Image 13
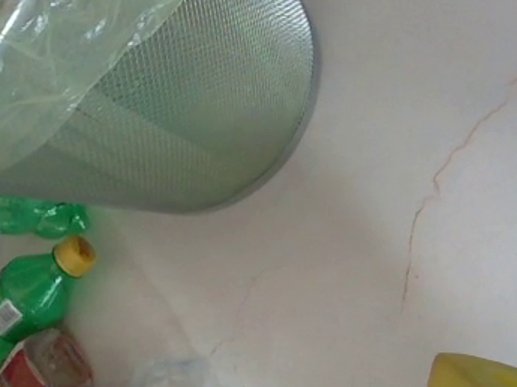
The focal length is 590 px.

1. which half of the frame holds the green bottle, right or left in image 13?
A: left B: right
A
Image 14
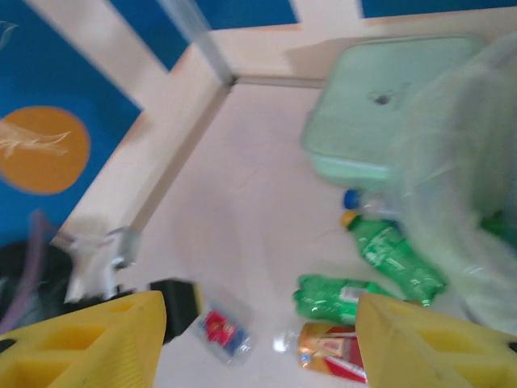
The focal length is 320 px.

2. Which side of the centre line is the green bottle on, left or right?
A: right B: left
A
